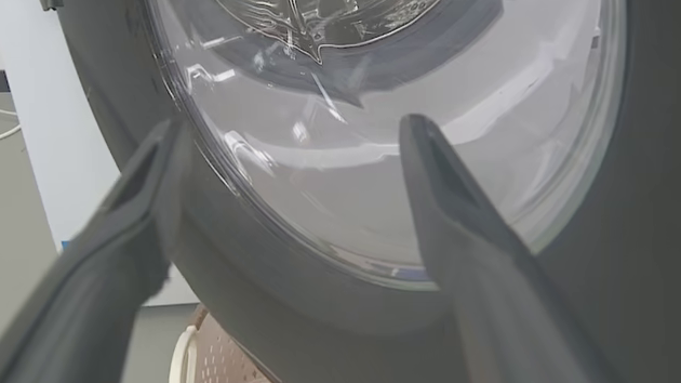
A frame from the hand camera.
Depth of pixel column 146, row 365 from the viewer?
63.5 cm
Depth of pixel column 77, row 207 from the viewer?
54.9 cm
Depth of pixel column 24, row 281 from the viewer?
71.3 cm
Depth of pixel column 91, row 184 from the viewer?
53.1 cm
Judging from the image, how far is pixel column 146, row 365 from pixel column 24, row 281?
22.6 cm
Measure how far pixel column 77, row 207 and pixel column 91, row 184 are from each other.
3.6 cm
